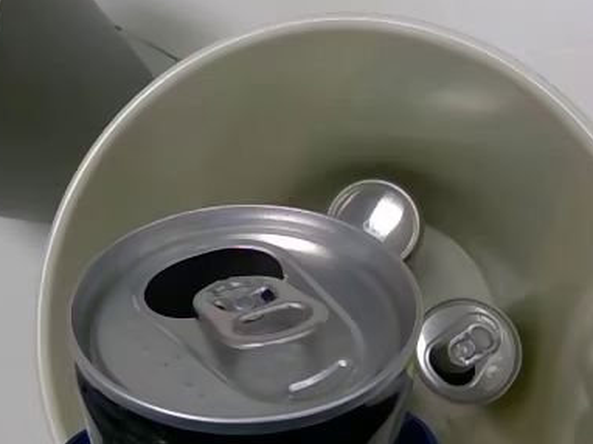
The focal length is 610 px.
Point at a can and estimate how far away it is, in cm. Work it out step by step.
Position in the image: (454, 350)
Endpoints: (468, 300), (468, 402)
Span in the image = 402 - 300 = 102 px
Real span ≈ 5.1 cm
Distance from the camera = focal length * real span / span in the image = 610 * 5.1 / 102 = 30.5 cm
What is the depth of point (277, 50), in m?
0.234
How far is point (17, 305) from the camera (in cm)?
49.3
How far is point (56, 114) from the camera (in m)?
0.347
